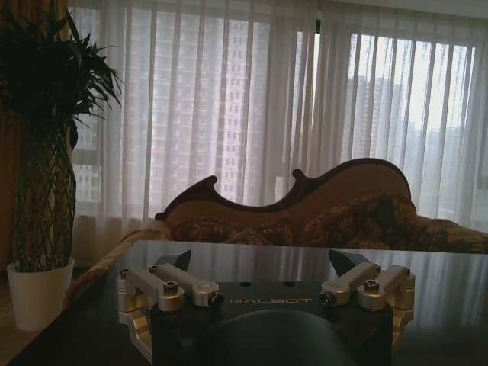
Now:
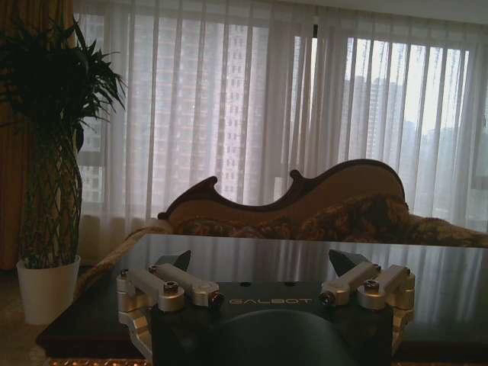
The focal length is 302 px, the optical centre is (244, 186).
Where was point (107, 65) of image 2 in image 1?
[102, 59]
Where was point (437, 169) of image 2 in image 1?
[442, 169]
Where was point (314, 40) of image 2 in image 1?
[317, 35]
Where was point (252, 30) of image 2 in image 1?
[253, 25]
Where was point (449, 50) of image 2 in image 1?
[455, 46]
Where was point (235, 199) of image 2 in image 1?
[235, 199]
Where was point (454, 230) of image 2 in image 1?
[466, 233]
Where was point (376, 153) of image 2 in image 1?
[380, 153]
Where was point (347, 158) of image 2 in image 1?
[350, 157]
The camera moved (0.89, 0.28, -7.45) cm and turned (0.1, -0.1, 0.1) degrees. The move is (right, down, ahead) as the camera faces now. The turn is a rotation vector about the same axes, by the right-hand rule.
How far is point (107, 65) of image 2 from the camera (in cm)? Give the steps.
In image 1: (102, 59)
Lens distortion: small
Without the rotation = (102, 59) rotated by (-0.1, 0.1, -0.1) degrees = (103, 60)
Shift in y = 60 - 65 = -5 px, too small to triangulate
Depth by eye ~ 173.2 cm
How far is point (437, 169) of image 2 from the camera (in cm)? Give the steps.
In image 1: (442, 169)
Lens distortion: small
Without the rotation = (442, 169) rotated by (-0.1, 0.1, -0.1) degrees = (443, 169)
Shift in x = 443 - 437 = 6 px, too small to triangulate
Depth by eye ~ 277.2 cm
